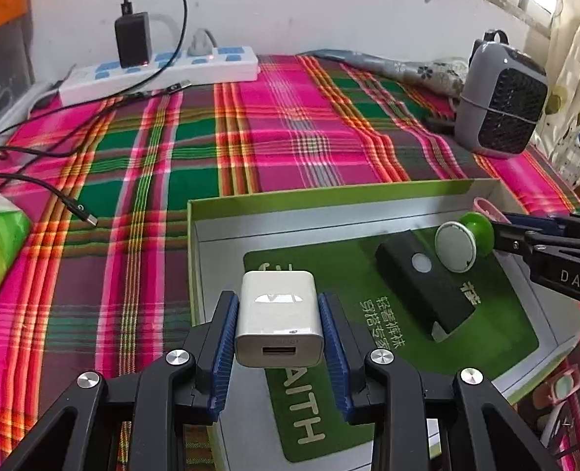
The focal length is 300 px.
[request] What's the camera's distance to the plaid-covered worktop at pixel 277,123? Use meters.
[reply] 0.266
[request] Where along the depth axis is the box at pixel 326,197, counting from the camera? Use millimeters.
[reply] 171
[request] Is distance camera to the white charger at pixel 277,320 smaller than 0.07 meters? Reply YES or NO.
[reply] NO.
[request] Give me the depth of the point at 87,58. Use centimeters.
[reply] 34.4
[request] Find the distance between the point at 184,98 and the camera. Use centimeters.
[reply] 28.7
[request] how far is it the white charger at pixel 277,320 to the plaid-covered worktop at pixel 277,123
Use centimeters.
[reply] 21.0
